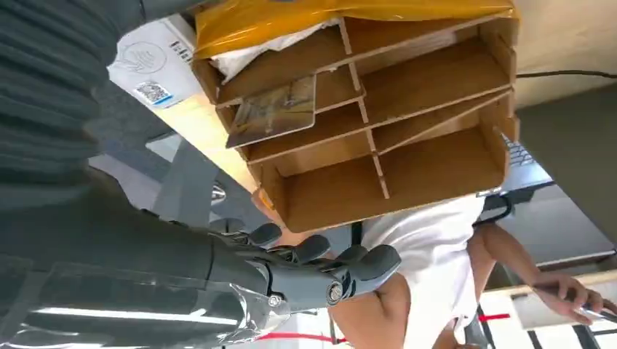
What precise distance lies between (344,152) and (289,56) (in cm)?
11.2

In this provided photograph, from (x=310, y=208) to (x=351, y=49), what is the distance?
0.15 m

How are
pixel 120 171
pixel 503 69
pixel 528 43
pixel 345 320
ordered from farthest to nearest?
pixel 120 171 > pixel 345 320 > pixel 528 43 > pixel 503 69

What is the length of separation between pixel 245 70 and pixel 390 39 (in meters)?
0.10

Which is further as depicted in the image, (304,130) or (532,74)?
(532,74)

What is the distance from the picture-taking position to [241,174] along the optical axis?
1.518 feet

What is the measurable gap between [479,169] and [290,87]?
0.578 feet

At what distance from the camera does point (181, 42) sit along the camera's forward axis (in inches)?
9.29

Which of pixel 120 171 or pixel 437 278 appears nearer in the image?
pixel 437 278

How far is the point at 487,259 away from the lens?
100.4cm

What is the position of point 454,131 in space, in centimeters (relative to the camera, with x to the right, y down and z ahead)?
(13.4, -4.1, 28.9)

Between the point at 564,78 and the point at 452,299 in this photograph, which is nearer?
the point at 564,78

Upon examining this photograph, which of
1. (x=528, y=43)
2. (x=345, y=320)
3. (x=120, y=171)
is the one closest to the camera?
(x=528, y=43)

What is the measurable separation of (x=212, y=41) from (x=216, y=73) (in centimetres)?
2.8

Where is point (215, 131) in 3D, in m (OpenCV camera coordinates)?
(-0.111, -0.053, 0.371)

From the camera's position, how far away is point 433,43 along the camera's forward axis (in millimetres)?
238

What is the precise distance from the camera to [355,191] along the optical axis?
292mm

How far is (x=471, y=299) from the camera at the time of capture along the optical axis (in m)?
0.87

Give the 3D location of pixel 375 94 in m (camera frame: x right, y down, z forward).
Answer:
(0.052, -0.064, 0.243)

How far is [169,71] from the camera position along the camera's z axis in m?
0.26

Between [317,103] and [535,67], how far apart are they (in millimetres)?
273

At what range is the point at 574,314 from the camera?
778 millimetres

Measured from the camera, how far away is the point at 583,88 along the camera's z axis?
0.38m
